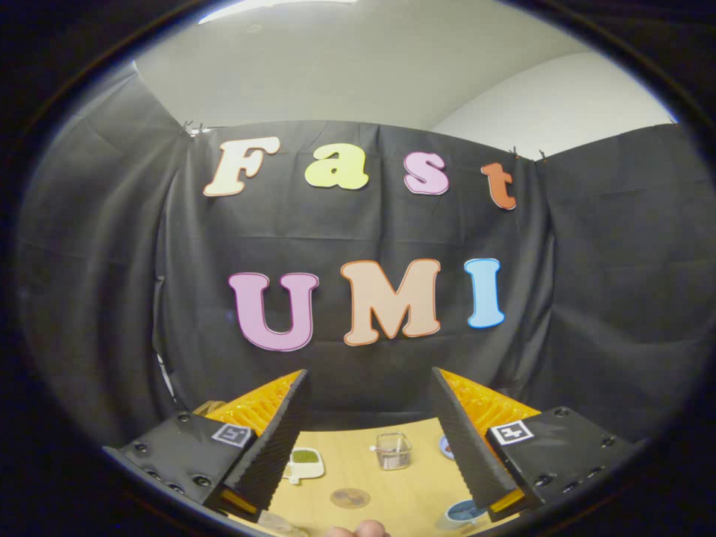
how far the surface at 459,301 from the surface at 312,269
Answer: 52.4 cm
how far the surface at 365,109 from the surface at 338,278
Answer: 231.9 cm
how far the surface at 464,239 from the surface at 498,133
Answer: 150.4 cm
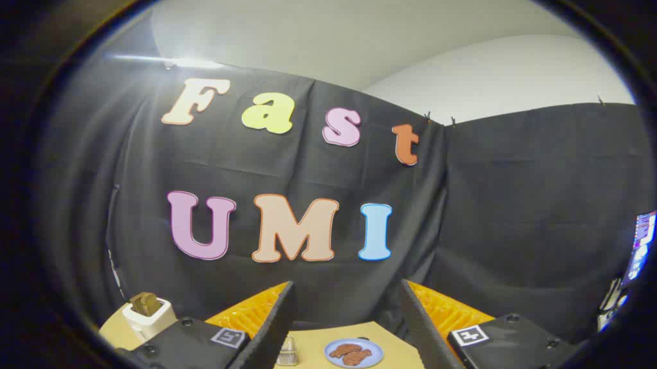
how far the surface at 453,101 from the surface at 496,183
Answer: 102.1 cm
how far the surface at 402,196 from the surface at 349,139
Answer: 43.0 cm
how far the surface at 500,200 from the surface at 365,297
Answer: 91.1 cm
